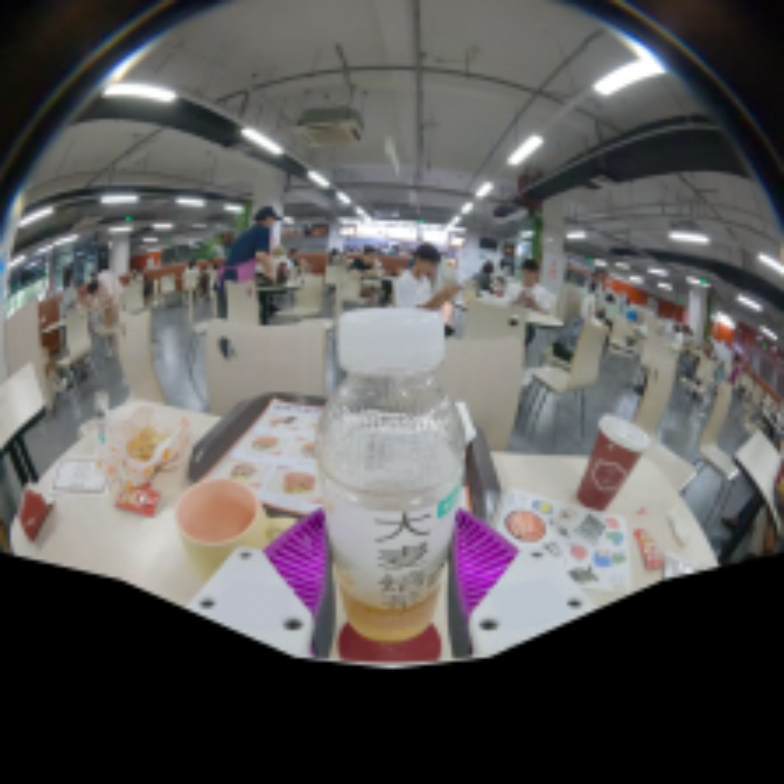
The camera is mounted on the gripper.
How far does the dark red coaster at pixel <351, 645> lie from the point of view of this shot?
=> 7.5in
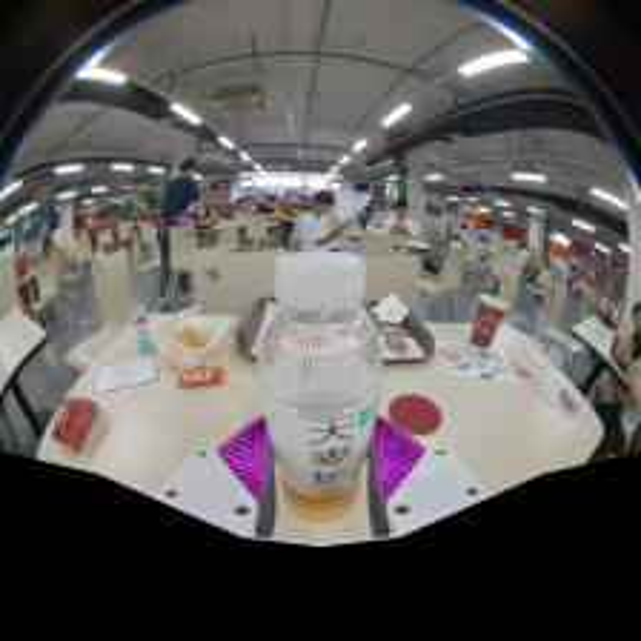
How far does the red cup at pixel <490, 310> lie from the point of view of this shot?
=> 20.0in
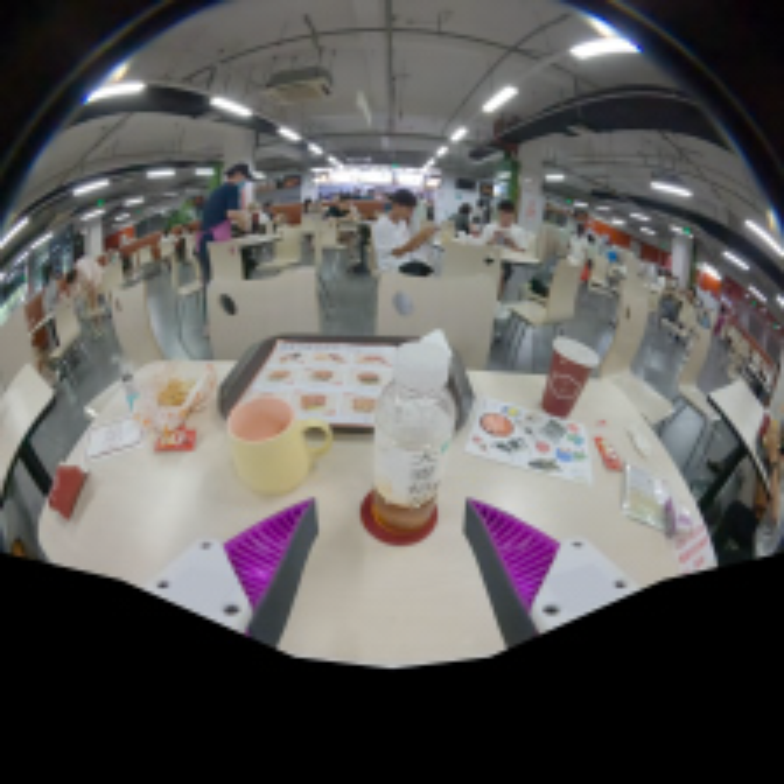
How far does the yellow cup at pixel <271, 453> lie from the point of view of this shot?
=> 12.2in
